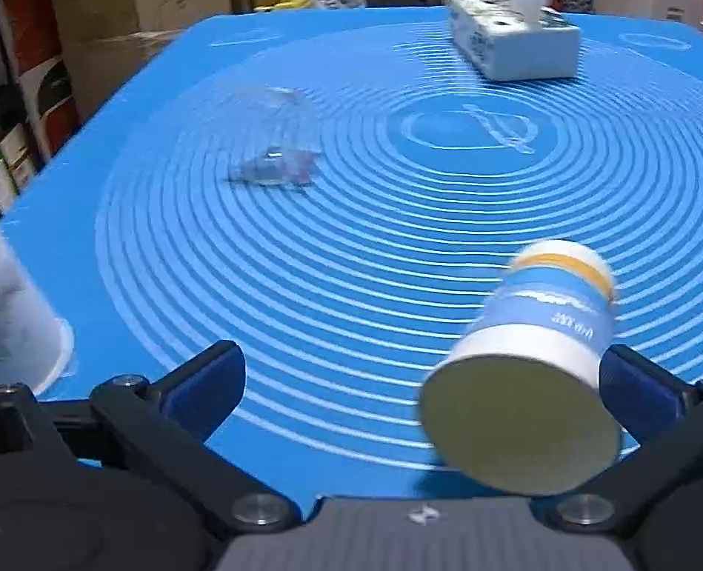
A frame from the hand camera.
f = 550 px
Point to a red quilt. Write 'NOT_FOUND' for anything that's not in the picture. NOT_FOUND
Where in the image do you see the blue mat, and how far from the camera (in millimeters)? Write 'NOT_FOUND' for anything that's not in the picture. 425,206, 316 mm
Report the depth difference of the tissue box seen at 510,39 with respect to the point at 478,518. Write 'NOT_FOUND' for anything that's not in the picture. 354 mm
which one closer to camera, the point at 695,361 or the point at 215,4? the point at 695,361
